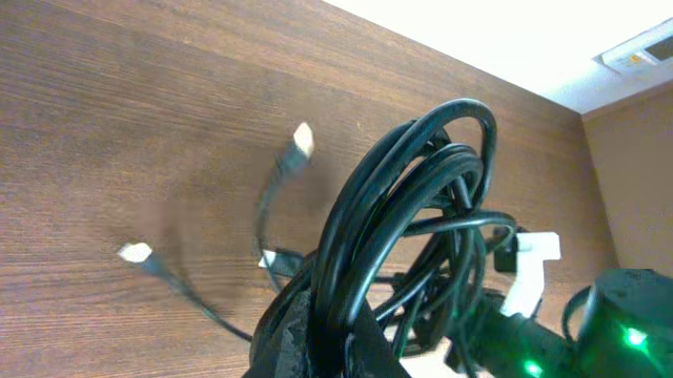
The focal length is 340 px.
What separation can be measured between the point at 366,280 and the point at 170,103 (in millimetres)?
349

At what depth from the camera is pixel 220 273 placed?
0.339m

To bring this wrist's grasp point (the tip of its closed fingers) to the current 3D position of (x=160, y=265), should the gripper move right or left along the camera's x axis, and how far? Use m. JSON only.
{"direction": "left", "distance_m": 0.163}

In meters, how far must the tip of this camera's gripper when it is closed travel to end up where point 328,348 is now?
0.015

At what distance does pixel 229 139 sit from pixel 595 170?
2.947 ft

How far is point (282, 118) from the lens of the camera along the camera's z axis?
422 millimetres

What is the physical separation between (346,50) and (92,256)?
410 mm

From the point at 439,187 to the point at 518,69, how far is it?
74.2 centimetres

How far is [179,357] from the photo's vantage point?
30.3 cm

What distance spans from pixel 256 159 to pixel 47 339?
23.8 cm

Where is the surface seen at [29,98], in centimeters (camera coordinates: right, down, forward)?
(-27.0, -8.0, 29.6)

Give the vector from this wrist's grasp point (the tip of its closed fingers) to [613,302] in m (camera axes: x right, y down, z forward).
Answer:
(0.167, 0.035, 0.108)

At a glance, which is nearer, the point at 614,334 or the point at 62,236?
the point at 614,334

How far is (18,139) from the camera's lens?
0.936 ft

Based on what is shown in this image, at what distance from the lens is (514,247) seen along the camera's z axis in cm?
29.5

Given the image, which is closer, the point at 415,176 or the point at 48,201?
the point at 415,176

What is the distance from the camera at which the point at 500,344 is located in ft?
0.888

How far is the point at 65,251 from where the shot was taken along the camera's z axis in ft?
0.925

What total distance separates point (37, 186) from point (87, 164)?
40mm

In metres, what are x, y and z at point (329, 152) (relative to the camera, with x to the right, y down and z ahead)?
(-0.010, -0.048, 0.445)

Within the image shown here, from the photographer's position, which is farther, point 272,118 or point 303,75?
point 303,75

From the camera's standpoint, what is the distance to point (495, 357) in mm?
271

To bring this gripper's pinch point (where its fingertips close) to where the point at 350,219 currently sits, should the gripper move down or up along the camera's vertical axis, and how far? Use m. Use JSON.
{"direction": "up", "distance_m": 0.026}

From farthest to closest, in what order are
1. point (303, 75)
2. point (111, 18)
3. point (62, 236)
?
point (303, 75) > point (111, 18) > point (62, 236)

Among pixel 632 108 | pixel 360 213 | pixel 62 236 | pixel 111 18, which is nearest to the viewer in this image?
pixel 360 213

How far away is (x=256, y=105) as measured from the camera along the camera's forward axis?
16.04 inches

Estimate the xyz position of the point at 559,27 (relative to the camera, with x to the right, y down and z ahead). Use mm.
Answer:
(389, -284, 592)
